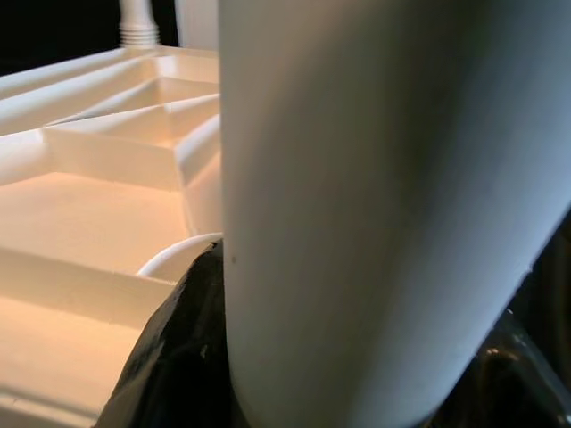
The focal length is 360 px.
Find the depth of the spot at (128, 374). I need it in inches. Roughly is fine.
About 2 in.
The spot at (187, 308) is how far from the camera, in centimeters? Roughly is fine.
Roughly 6 cm from the viewpoint.
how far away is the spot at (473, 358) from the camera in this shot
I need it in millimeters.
Depth: 58 mm.
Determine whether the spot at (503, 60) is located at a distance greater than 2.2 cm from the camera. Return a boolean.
true
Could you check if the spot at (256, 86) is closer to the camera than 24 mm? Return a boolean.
false
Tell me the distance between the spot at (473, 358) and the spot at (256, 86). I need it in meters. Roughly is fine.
My estimate is 0.05 m.
